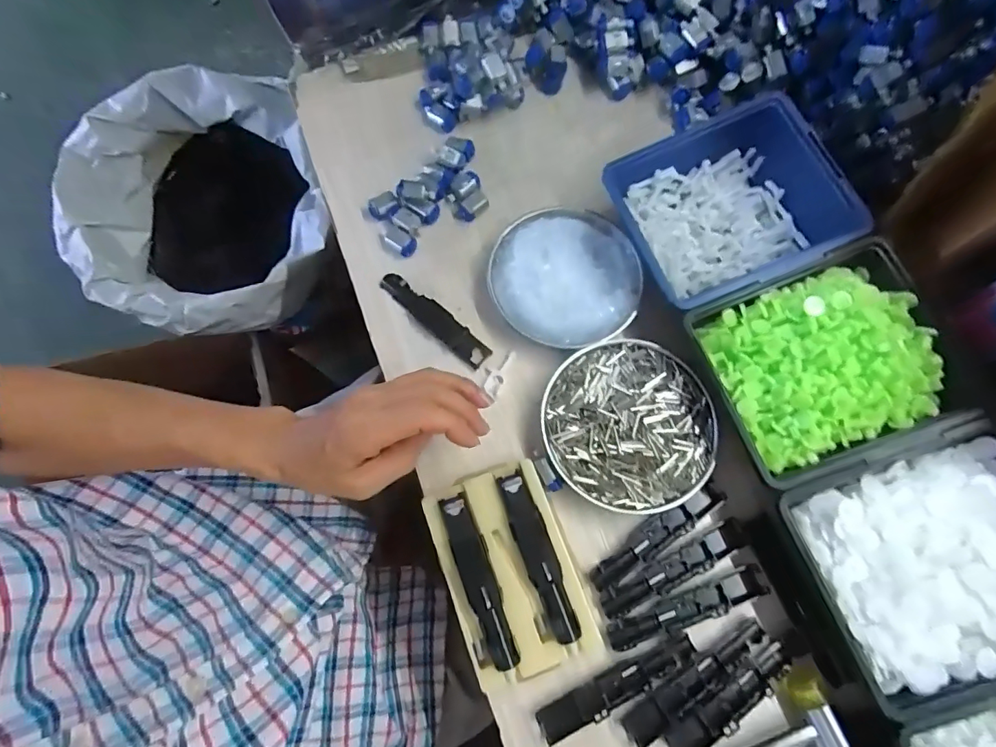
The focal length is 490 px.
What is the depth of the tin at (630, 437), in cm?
39.0
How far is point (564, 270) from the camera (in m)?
0.420
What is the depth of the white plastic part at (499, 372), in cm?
41.7
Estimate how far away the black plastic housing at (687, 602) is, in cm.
36.1
